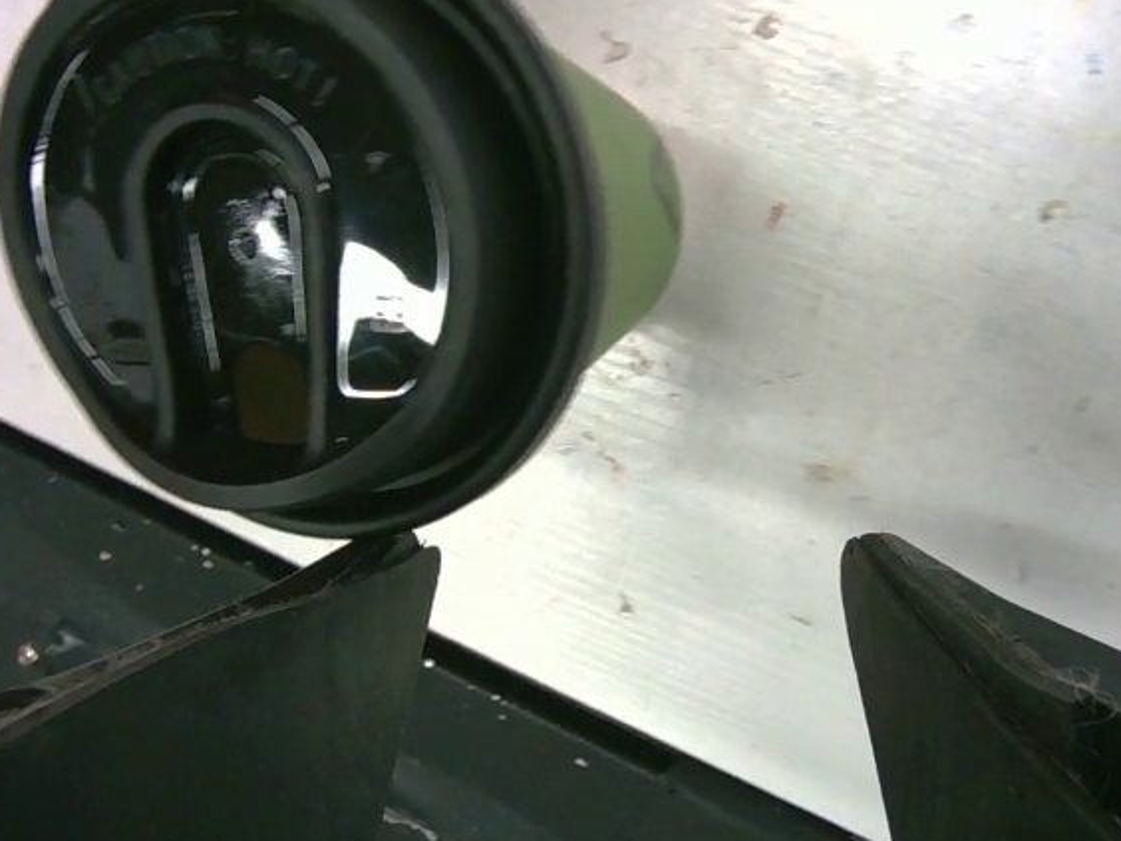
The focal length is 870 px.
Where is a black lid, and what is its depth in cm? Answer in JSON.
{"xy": [295, 189], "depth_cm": 10.6}
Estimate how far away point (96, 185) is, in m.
0.11
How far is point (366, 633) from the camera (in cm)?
11.6
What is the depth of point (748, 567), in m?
0.24
